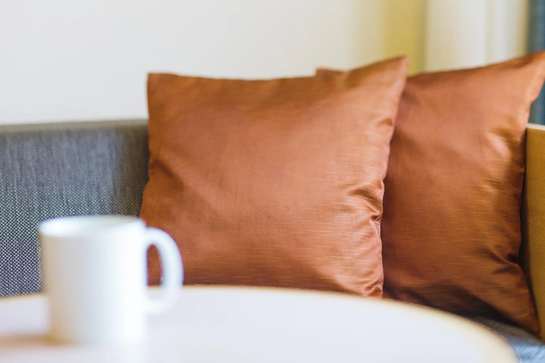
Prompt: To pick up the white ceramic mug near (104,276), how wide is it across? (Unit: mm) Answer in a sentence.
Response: The estimated width of the white ceramic mug near (104,276) is 114 millimeters.

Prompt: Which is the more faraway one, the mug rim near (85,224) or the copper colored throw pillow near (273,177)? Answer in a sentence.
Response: Seen from the camera, of the mug rim near (85,224) and the copper colored throw pillow near (273,177) the further one is the copper colored throw pillow.

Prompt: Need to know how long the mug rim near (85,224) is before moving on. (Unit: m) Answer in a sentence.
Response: Lengthwise, the mug rim near (85,224) comes in at around 0.091 meters.

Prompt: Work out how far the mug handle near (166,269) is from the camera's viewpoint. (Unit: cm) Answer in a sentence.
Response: In this image, the depth of the mug handle near (166,269) is roughly 84.1 centimeters.

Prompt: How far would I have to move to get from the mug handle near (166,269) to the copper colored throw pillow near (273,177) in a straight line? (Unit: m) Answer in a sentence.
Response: A straight line from the mug handle near (166,269) to the copper colored throw pillow near (273,177) would be 0.587 meters long.

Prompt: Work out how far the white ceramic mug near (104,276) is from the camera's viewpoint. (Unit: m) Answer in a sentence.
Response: The camera is separated from the white ceramic mug near (104,276) by 0.794 meters.

